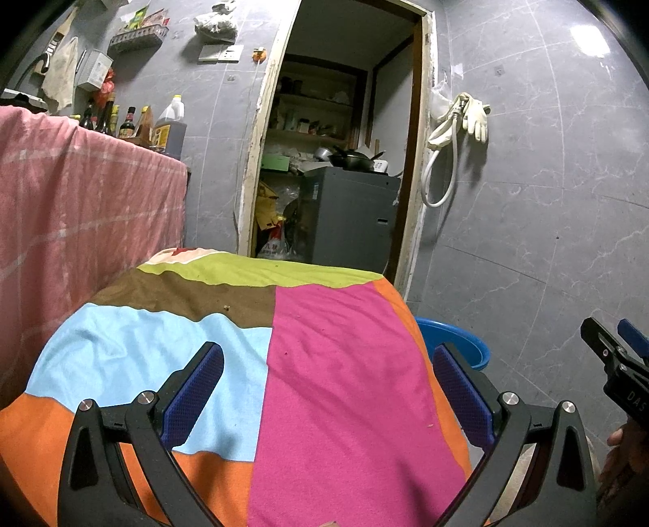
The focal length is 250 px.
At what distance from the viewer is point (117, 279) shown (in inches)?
10.80

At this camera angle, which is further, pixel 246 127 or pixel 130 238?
pixel 246 127

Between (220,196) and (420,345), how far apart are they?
2.610ft

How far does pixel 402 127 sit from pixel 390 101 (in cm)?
35.6

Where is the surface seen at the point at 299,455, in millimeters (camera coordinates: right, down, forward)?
(-15, 107, 117)

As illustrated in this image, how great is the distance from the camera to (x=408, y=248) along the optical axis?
3.496ft

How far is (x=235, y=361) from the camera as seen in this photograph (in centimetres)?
18.5

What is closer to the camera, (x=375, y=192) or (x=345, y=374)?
(x=345, y=374)

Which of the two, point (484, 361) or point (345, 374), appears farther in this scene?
point (484, 361)

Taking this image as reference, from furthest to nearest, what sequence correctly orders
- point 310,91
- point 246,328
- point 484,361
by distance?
1. point 310,91
2. point 484,361
3. point 246,328

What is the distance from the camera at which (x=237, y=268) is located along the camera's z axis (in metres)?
0.443

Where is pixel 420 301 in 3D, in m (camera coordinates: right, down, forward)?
(0.457, 0.138, 1.134)

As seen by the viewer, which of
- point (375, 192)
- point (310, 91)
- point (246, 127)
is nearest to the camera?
point (246, 127)

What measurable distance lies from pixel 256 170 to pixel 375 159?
3.314 feet

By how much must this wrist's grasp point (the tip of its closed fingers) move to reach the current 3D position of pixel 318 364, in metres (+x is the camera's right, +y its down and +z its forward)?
(-0.006, 0.050, 0.089)

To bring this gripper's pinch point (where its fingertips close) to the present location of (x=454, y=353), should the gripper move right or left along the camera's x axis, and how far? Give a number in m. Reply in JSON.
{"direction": "right", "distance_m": 0.057}

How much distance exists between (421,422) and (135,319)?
0.300 meters

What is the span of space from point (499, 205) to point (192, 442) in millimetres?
971

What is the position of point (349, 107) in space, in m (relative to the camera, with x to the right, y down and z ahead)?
(0.211, -1.516, 1.907)

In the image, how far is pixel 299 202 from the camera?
1621mm

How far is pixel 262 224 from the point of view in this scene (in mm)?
1744

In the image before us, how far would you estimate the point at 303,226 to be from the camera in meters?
1.522

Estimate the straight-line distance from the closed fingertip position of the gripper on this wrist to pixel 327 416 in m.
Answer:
0.068

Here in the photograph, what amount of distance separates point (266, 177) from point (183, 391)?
2013 millimetres

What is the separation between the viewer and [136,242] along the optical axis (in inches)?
15.97

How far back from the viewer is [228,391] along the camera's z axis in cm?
15.4

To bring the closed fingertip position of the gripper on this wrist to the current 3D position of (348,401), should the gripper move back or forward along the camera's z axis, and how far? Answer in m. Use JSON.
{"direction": "forward", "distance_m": 0.051}
